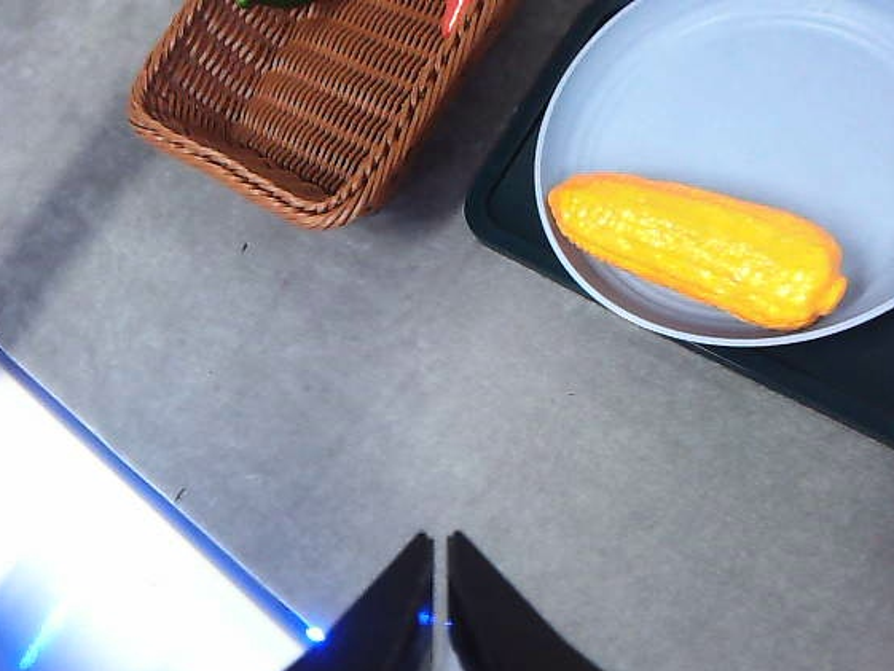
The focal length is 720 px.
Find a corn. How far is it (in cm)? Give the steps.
Pixel: (698, 249)
Opposite edges: (548, 201), (845, 290)
Apparent size = √((845 − 548)² + (290 − 201)²) = 310 px
Actual size ≈ 13.7 cm
Distance from the camera = focal length × actual size ÷ apparent size = 720 × 13.7 ÷ 310 = 31.8 cm
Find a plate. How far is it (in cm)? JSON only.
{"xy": [633, 98], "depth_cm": 38.2}
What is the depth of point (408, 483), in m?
0.376
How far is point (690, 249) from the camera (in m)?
0.314
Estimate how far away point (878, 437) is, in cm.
30.0
